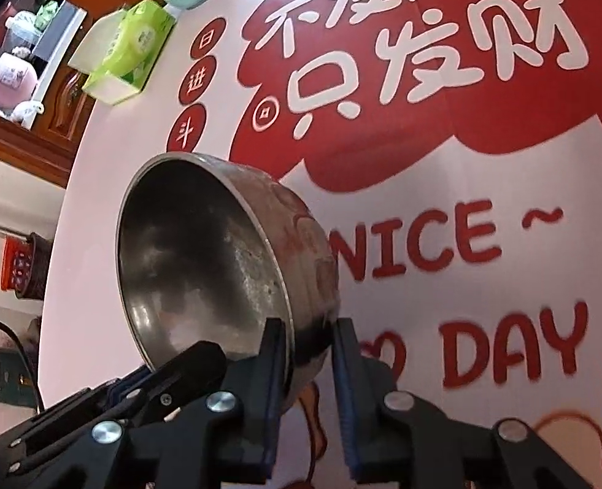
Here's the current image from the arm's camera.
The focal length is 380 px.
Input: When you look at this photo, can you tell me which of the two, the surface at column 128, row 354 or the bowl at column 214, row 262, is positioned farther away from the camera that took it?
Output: the surface at column 128, row 354
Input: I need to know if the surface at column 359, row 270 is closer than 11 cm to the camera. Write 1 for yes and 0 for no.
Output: 0
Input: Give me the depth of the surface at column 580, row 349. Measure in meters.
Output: 0.123 m
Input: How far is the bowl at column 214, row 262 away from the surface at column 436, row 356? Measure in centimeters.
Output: 11.1 cm
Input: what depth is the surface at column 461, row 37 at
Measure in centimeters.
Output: 19.3 cm
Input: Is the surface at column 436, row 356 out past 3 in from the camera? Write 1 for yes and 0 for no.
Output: 1
